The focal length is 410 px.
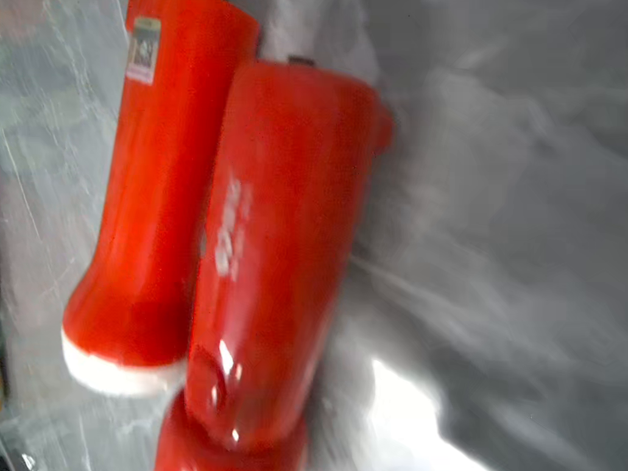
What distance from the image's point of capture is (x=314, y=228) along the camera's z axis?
0.088 meters

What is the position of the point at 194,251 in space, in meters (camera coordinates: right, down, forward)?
(-0.039, 0.005, 0.130)

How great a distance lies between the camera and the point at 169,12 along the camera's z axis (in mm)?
109

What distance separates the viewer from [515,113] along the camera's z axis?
0.094 meters

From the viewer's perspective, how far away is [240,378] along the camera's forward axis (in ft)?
0.303

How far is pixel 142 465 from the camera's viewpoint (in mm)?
191

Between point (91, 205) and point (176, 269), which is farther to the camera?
point (91, 205)

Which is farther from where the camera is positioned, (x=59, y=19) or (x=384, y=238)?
(x=59, y=19)

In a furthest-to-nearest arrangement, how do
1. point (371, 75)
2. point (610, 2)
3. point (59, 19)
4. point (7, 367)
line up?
point (7, 367) → point (59, 19) → point (371, 75) → point (610, 2)

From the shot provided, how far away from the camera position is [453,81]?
0.329 ft

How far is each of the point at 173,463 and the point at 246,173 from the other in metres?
0.073

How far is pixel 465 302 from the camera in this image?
0.336 feet

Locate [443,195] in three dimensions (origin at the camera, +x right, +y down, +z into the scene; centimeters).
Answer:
(2.9, -0.8, 10.3)

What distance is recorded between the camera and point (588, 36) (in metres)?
0.087

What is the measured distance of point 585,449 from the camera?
92mm

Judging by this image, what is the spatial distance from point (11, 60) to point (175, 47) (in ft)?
0.648

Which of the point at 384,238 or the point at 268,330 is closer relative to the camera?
the point at 268,330

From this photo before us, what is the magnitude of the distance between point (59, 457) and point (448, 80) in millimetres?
315

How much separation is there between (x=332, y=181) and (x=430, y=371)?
0.177 ft

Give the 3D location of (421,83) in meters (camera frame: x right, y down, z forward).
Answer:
(0.024, -0.033, 0.104)

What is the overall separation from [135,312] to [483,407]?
0.328 ft

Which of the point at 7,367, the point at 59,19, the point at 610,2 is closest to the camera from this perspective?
the point at 610,2

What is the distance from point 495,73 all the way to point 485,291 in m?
0.044
